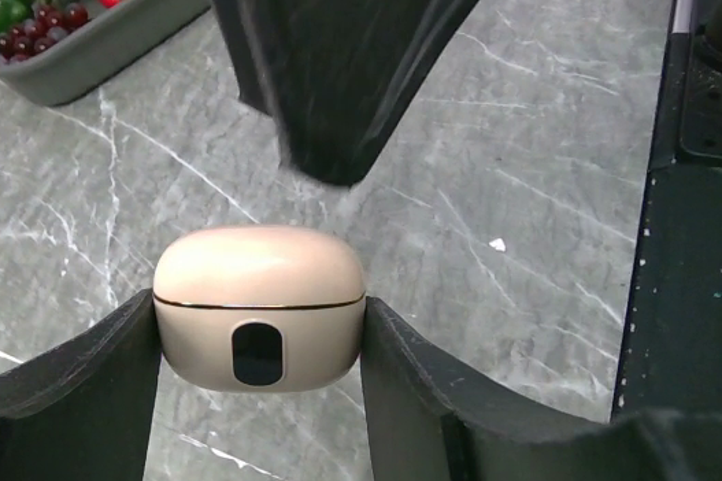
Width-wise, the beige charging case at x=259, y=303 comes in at 5.1 centimeters.
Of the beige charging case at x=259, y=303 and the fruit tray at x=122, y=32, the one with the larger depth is the fruit tray.
